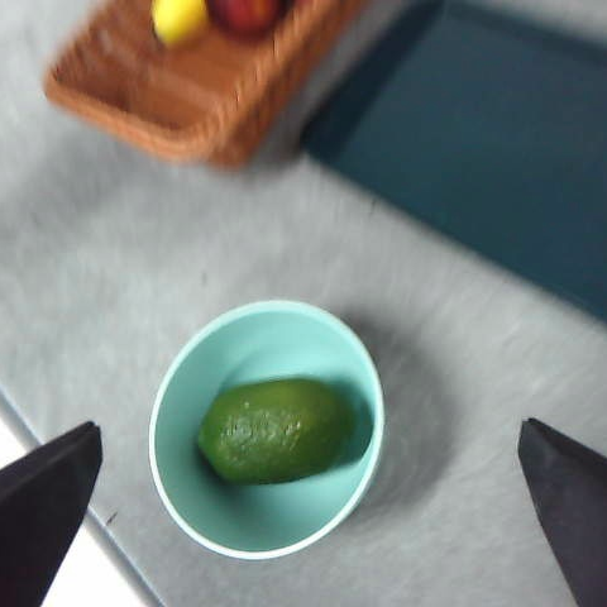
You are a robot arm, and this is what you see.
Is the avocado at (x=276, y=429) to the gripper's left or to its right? left
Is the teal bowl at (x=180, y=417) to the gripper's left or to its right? left
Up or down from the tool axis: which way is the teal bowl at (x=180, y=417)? down
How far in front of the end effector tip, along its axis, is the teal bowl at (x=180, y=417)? 14.9 centimetres
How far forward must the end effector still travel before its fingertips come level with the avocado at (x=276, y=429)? 12.4 centimetres
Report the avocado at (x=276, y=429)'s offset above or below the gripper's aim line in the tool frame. 8.1 centimetres down
